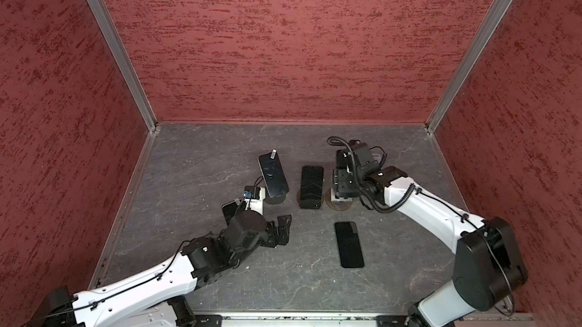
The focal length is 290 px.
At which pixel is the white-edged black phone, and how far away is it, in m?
(350, 250), 0.886 m
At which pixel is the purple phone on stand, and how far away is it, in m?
(272, 170), 0.962 m
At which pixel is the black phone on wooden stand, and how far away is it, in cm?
(311, 178), 92.1 cm
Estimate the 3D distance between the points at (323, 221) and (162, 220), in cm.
53.0
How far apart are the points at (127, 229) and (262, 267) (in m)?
0.451
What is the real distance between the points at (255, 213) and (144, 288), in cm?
23.4
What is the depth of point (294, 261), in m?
0.875
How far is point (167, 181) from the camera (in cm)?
105.6
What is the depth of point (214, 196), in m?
1.014
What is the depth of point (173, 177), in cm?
105.9
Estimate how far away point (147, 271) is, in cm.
50.2
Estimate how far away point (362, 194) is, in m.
0.664
